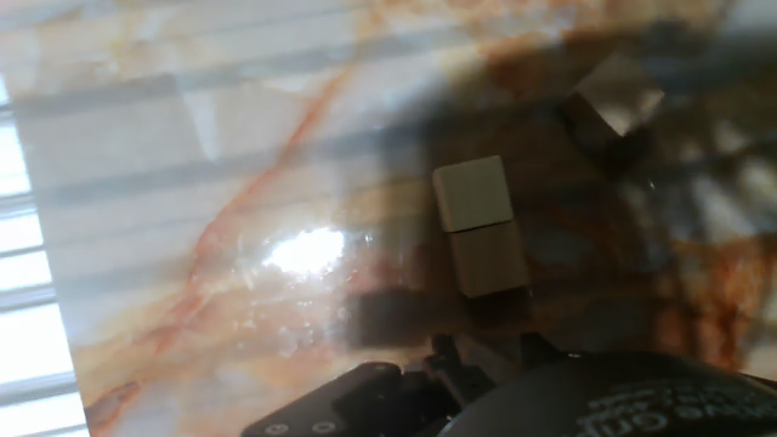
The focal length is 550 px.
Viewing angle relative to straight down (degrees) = 2
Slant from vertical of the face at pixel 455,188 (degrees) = 87
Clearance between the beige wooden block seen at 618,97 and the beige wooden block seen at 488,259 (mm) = 60
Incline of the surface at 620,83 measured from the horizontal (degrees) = 2
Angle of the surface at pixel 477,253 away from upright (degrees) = 86
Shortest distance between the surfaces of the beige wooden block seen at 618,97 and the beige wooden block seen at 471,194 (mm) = 46
